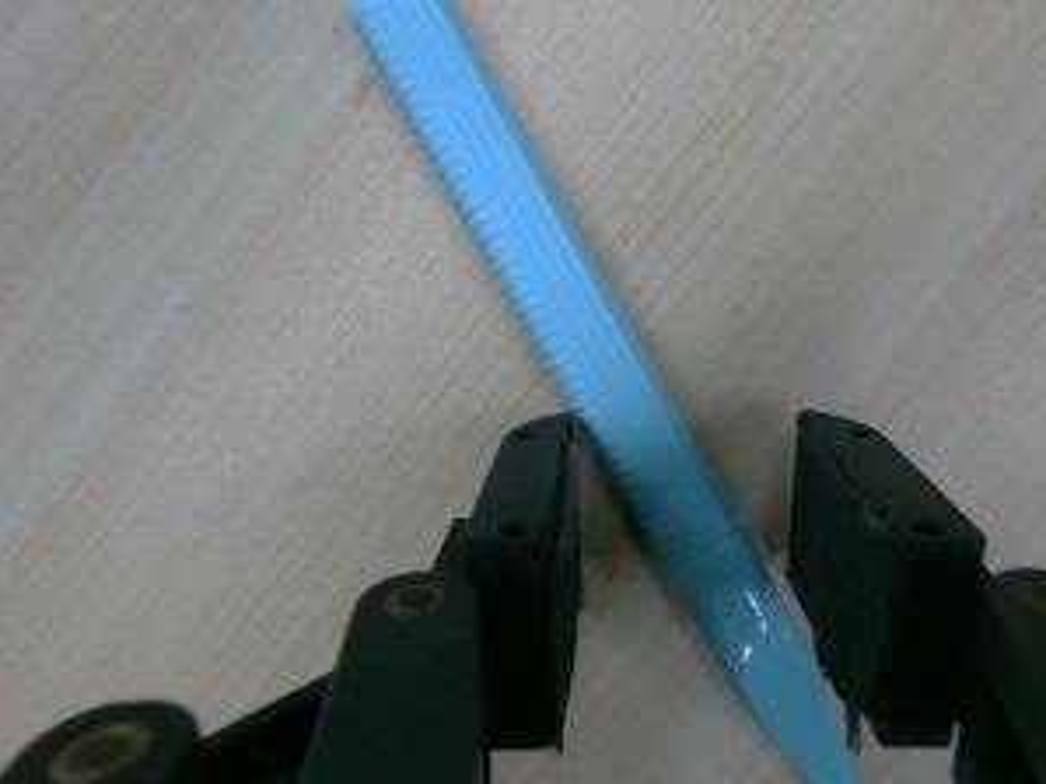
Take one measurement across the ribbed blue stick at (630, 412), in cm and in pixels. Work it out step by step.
True size ≈ 1.1 cm
Edge pixels: (593, 434), (666, 393)
Size in the image = √((666 − 593)² + (434 − 393)²) = 84 px
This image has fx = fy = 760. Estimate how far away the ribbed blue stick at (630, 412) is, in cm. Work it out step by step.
Distance from the camera = focal length × true size ÷ size in the image = 760 × 1.1 ÷ 84 = 10.0 cm
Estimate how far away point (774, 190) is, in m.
0.107
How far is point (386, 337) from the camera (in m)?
0.107
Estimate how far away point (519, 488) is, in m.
0.077
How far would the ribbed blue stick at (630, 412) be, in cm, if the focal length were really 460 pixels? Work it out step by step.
Distance from the camera = focal length × true size ÷ size in the image = 460 × 1.1 ÷ 84 = 6.0 cm
